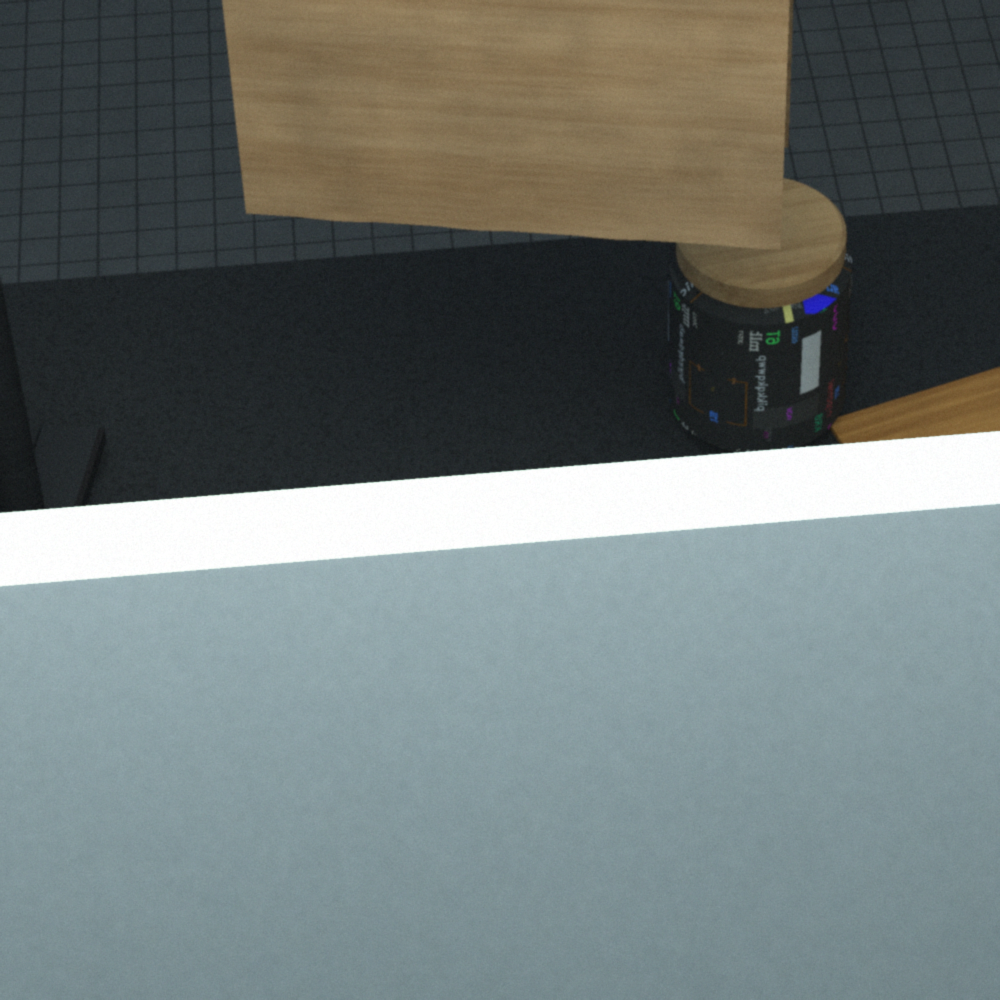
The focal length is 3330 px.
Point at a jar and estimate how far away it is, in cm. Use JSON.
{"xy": [763, 331], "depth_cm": 144.9}
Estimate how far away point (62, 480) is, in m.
1.499
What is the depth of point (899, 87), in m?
2.714
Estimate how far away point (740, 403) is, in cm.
148.2
